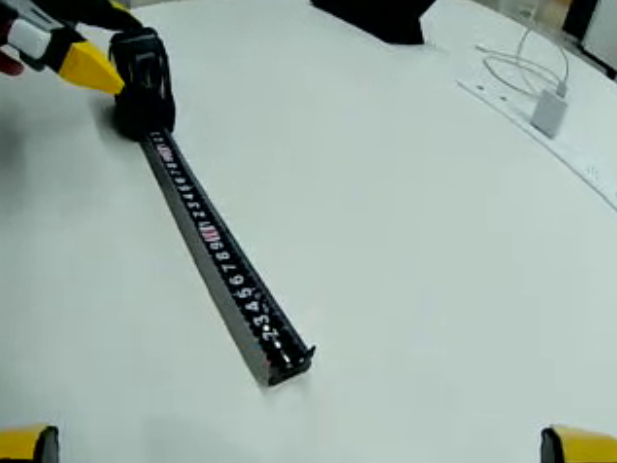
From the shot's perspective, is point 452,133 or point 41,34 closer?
point 41,34

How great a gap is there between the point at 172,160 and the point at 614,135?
64.0 centimetres

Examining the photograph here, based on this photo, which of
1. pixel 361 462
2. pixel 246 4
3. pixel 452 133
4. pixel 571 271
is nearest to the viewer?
pixel 361 462

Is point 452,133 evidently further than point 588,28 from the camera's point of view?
No

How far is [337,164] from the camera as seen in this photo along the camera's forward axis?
0.337m

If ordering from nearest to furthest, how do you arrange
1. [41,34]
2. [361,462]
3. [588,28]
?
[361,462] → [41,34] → [588,28]

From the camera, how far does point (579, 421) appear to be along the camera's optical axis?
0.655ft

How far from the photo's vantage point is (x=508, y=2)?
434.3cm

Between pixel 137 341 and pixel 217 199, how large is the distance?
0.400 feet

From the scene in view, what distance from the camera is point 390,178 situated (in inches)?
13.18

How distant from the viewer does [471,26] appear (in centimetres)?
77.1

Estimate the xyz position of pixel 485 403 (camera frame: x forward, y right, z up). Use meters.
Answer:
(0.206, 0.102, -0.097)

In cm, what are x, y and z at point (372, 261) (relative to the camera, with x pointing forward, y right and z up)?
(26.9, 4.2, -2.0)

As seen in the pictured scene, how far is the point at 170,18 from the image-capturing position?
57.1 centimetres

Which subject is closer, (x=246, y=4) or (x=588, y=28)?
(x=246, y=4)

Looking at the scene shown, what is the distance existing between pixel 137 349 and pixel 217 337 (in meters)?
0.045

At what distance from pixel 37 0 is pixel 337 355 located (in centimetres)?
36.1

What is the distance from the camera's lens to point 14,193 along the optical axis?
27.1cm

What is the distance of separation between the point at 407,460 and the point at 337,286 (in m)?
0.112

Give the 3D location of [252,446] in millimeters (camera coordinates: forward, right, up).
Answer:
(178, -26, -103)

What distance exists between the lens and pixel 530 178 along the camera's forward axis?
37.2cm

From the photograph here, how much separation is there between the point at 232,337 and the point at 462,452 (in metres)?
0.140

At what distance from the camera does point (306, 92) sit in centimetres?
42.1
